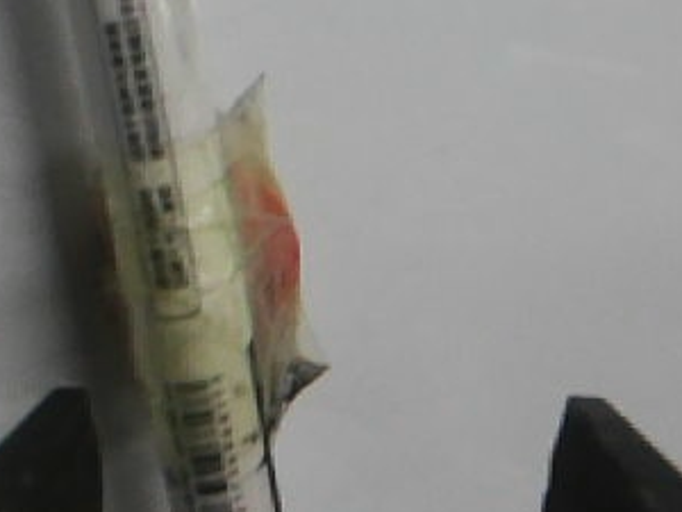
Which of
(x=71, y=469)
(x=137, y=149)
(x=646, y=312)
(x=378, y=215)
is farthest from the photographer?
(x=646, y=312)

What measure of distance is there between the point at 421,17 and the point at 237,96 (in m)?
0.035

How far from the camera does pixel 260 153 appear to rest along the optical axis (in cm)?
16.2

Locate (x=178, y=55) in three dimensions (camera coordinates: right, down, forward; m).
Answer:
(-0.020, -0.025, 0.137)

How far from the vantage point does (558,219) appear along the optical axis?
203 mm

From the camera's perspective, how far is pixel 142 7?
0.438 ft

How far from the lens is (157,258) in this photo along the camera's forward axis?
0.466ft

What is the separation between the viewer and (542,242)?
0.202m

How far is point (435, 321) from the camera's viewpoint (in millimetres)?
193

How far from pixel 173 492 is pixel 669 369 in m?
0.113

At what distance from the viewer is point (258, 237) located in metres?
0.155

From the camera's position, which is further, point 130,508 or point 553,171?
point 553,171

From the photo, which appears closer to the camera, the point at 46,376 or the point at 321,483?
the point at 46,376

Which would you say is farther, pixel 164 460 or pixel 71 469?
pixel 164 460

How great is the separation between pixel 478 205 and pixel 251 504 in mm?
67

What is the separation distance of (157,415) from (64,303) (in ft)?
0.074

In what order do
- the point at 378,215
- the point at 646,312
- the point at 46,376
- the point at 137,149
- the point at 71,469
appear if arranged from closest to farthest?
1. the point at 71,469
2. the point at 137,149
3. the point at 46,376
4. the point at 378,215
5. the point at 646,312

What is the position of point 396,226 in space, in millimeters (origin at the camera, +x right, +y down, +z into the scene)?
(9, -5, 185)

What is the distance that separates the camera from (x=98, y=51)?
0.441 feet

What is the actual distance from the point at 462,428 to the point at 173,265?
0.258ft

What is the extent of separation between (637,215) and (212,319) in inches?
3.94

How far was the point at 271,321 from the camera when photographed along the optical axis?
0.519 ft

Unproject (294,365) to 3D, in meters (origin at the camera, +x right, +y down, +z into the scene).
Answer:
(-0.007, 0.016, 0.167)
